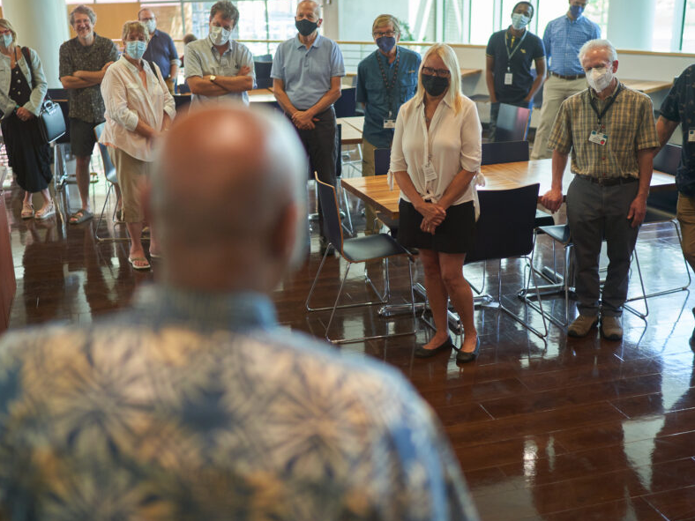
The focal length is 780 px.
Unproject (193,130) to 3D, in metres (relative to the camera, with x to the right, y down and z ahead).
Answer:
(-0.16, -0.14, 0.82)

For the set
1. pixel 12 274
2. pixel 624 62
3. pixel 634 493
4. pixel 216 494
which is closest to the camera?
pixel 216 494

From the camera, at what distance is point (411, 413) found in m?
0.81

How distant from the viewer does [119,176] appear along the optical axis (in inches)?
214

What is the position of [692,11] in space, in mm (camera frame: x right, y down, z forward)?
(4252, -3068, 9771)

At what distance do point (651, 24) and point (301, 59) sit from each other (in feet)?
18.2

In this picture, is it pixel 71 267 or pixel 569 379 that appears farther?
pixel 71 267

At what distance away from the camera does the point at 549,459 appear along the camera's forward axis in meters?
3.34

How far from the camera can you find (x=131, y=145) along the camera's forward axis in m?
5.29

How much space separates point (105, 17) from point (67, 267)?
1455 cm

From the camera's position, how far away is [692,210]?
444 centimetres

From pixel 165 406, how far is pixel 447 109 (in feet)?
10.4

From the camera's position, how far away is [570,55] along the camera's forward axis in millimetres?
8015

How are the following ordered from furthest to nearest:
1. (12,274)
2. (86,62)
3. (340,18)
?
(340,18) > (86,62) > (12,274)

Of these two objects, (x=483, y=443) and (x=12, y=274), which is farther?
(x=12, y=274)

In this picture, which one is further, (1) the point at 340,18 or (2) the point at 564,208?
(1) the point at 340,18

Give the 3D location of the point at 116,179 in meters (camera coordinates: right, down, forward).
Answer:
(-1.85, -0.65, 6.19)

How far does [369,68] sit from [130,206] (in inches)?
82.8

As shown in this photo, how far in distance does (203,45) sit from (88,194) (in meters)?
2.26

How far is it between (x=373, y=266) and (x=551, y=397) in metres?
2.17

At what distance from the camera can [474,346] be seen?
424 centimetres

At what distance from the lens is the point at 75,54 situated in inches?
249

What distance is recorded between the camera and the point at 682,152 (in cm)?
457
